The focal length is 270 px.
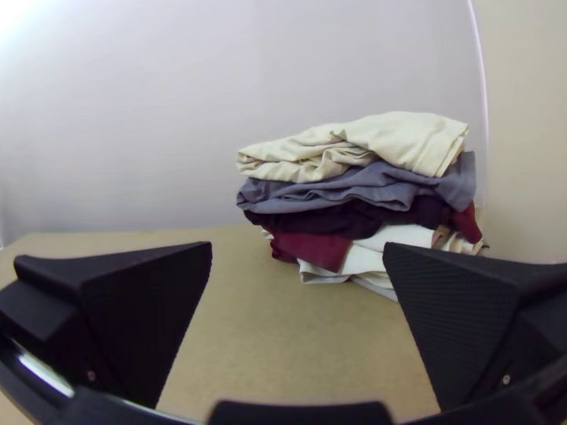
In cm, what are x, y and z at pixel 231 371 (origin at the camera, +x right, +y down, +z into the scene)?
(-5.0, 15.0, 21.9)

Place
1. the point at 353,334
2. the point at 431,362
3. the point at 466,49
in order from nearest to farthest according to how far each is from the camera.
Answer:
the point at 431,362 → the point at 353,334 → the point at 466,49

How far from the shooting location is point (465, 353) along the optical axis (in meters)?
0.05

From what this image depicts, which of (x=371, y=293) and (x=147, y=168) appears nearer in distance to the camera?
(x=371, y=293)

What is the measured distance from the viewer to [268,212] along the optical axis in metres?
0.35

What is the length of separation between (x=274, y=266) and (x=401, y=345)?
0.23 meters

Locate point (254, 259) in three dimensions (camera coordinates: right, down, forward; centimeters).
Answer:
(-4.6, 7.5, 42.6)

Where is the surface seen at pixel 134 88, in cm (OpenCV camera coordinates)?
(-38.2, -29.6, 55.1)

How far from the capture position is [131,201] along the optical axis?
653 mm

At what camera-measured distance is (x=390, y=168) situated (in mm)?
257

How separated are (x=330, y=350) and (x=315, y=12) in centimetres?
64.3

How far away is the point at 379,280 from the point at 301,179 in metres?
0.15

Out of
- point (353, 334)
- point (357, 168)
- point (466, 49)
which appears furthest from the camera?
point (466, 49)

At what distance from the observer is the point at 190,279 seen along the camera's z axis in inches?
3.50

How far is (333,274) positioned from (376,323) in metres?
0.09

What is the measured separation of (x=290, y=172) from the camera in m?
0.33

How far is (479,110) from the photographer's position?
22.02 inches

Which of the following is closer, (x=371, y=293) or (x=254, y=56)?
(x=371, y=293)

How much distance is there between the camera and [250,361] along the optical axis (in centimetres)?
22.9

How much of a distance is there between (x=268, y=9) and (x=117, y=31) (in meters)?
0.41

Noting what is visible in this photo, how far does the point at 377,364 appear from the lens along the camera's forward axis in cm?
20.3

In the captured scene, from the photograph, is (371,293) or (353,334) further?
(371,293)

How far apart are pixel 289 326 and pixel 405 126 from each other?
251mm
